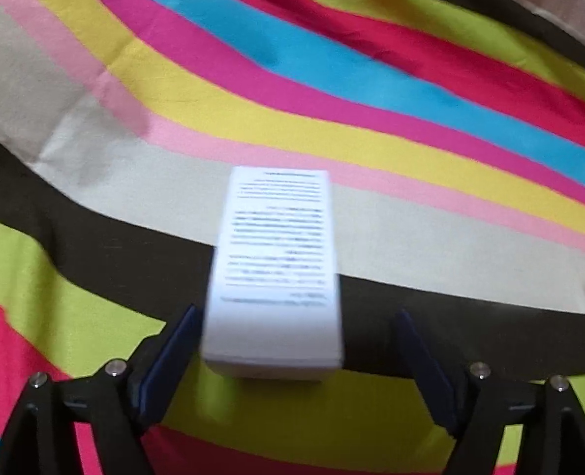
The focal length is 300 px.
please estimate depth for pixel column 416, row 279
Measure in centimeters. Round it. Number only. 14
How far is the white box at column 273, row 273 from where the picture was taken, in centimeters? Round it. Number only. 10
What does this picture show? A white box with printed text sits on a colorful striped cloth, with dark gripper fingers reaching in from the bottom of the view.
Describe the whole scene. A cloth with bands of black, yellow-green, white, pink, yellow, magenta, blue and red fills most of the view. A white box covered in lines of small text rests on it near the middle. Two dark jointed gripper fingers come in from the lower left and lower right, on either side of the box.
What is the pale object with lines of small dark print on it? A white box
